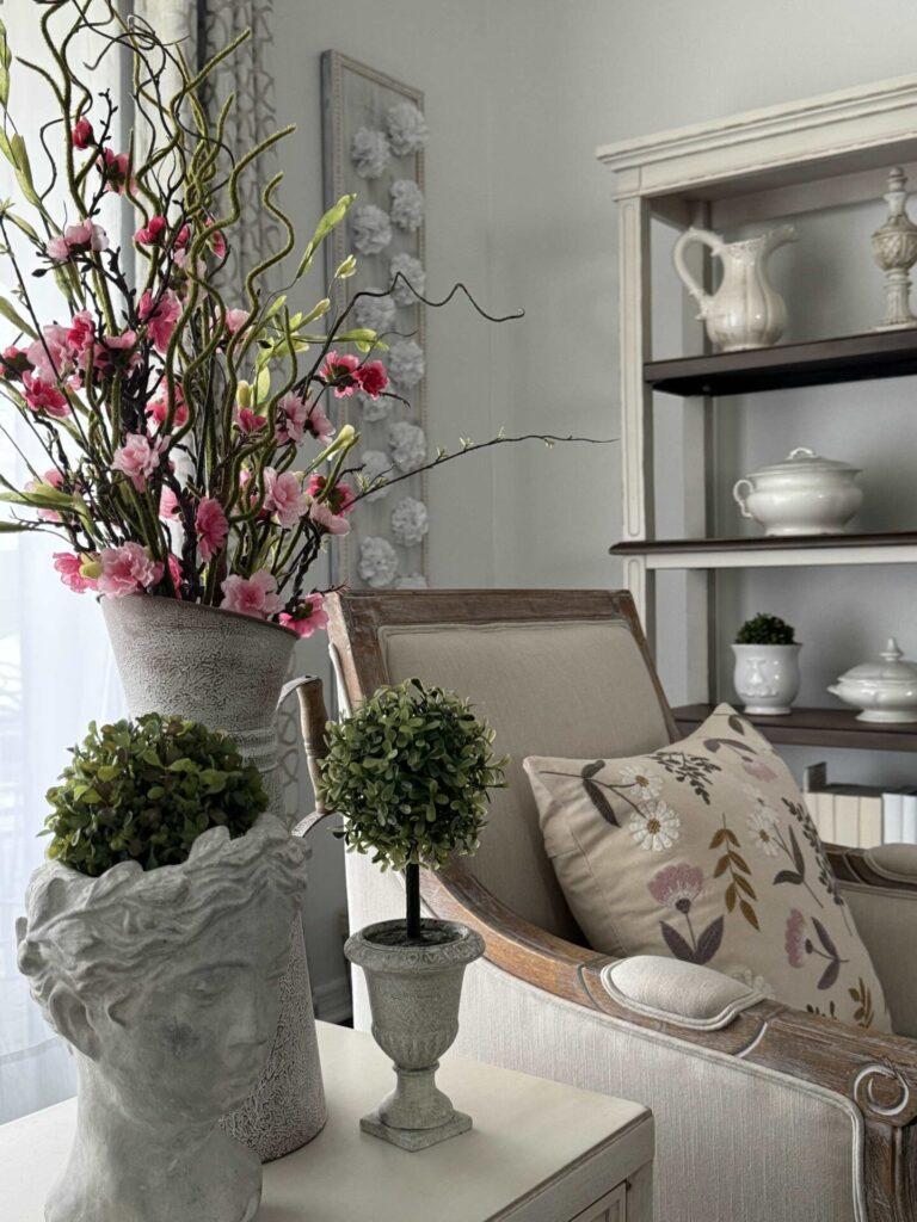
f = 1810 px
Input: Does the white ceramic pitcher fit in 0.4 feet of space side to side? Write 1 for yes and 0 for no.
Output: 0
Input: How much is the distance from the floral embroidered pillow near (x=708, y=868) to the chair backrest cushion near (x=536, y=718), in feet? Just the number.
Output: 1.0
Input: Give me the range from the camera to the white ceramic pitcher. Answer in feet. Just the number.
Output: 11.2
Input: Work out how far the chair backrest cushion is from the camera's viewpoint. Answer in feet. Just the number.
Output: 7.6
Input: How much does the white ceramic pot near (x=801, y=495) measure along its longest side, in feet? Just the number.
Output: 0.8
